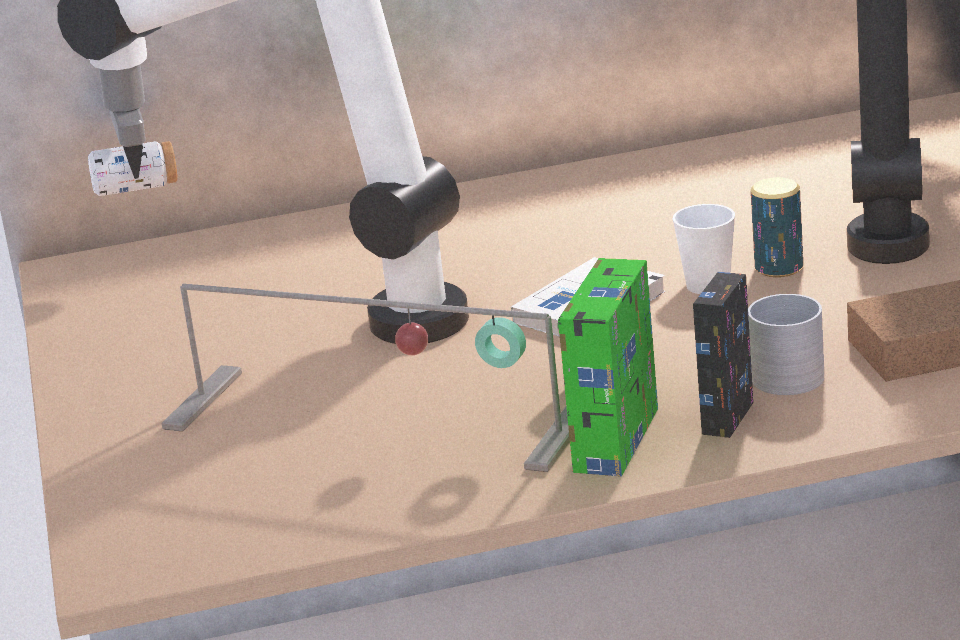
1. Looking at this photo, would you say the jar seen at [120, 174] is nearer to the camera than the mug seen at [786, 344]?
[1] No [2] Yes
1
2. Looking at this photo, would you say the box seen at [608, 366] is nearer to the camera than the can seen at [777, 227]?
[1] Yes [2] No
1
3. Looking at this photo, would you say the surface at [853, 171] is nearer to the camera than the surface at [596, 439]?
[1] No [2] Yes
1
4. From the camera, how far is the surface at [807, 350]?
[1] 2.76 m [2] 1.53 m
1
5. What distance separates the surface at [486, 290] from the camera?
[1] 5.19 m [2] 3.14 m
2
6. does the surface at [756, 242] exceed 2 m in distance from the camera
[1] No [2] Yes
2
